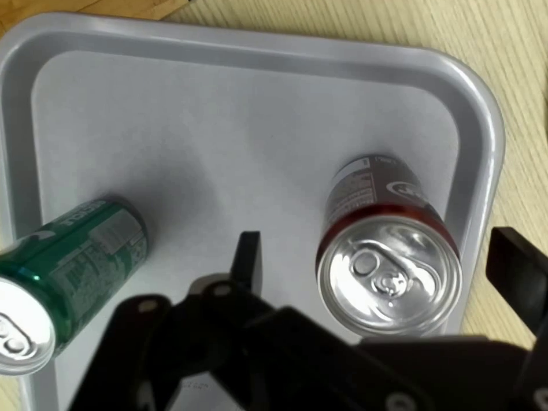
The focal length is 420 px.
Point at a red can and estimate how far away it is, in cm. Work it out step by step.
Position in the image: (389, 244)
Edge pixels: (320, 245), (455, 243)
Apparent size = √((455 − 320)² + (245 − 243)²) = 135 px
True size ≈ 5.0 cm
Distance from the camera = focal length × true size ÷ apparent size = 420 × 5.0 ÷ 135 = 15.6 cm
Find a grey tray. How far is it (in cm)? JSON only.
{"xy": [239, 104], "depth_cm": 24.5}
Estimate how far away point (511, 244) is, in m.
0.14
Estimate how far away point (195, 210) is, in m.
0.27
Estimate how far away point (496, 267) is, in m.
0.15
